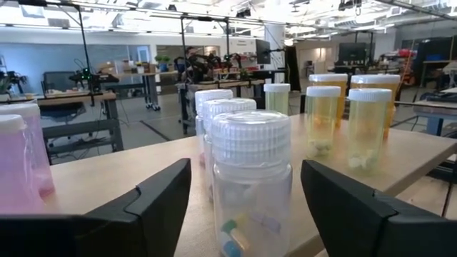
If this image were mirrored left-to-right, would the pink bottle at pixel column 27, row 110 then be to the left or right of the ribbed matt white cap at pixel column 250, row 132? right
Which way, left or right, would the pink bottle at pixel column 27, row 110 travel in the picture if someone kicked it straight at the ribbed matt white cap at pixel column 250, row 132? right
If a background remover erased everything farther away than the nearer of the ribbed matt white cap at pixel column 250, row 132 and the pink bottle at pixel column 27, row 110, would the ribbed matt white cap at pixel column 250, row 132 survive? yes
